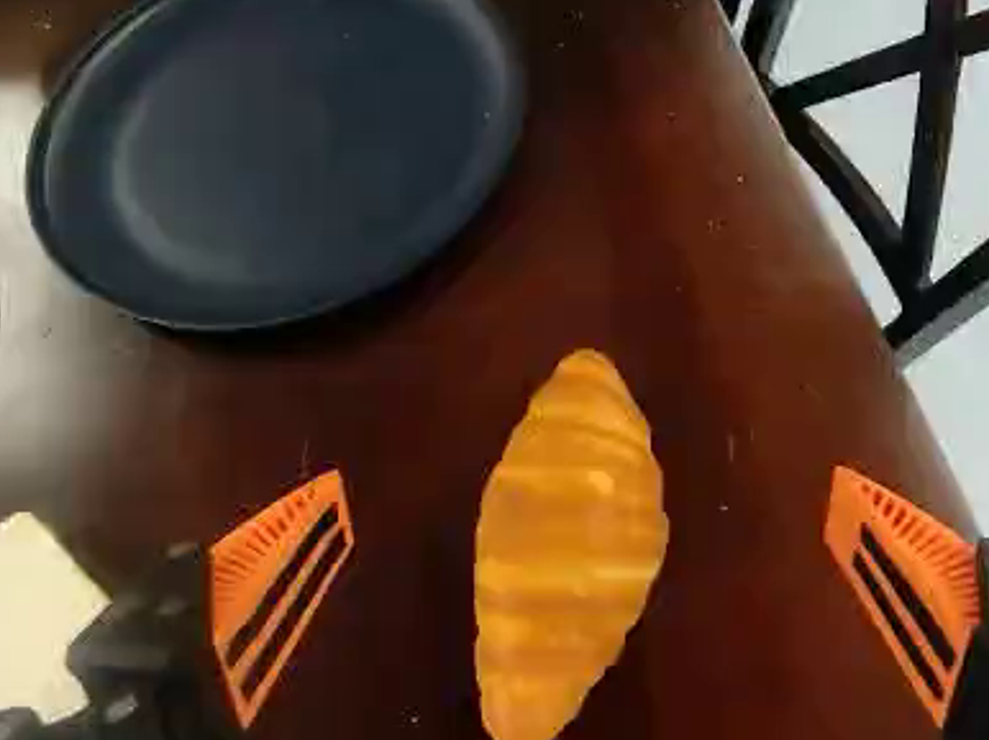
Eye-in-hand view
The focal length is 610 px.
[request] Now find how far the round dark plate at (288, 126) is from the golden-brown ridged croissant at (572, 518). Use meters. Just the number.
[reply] 0.268
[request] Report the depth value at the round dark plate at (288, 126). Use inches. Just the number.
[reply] 12.8
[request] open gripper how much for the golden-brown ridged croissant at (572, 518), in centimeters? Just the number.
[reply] 6.1
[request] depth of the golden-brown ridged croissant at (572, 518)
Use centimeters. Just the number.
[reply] 20.1
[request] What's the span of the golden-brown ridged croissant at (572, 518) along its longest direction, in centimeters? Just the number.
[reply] 12.5
